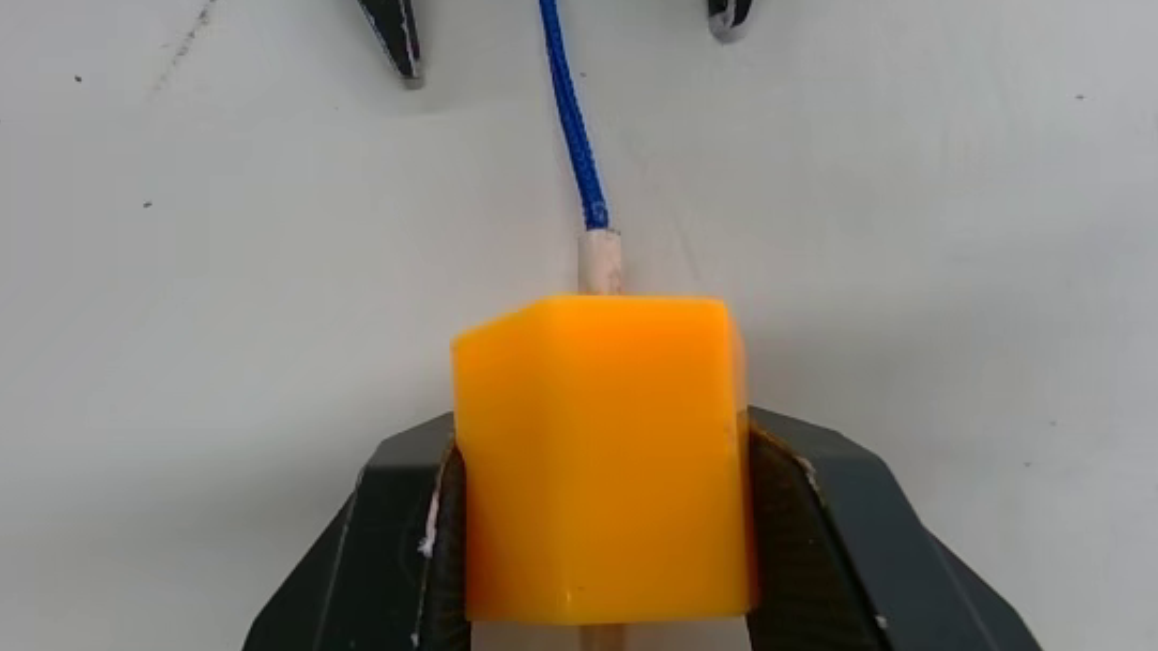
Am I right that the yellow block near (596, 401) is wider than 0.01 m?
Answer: Yes.
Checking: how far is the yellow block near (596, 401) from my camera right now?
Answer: Approximately 0.077 m.
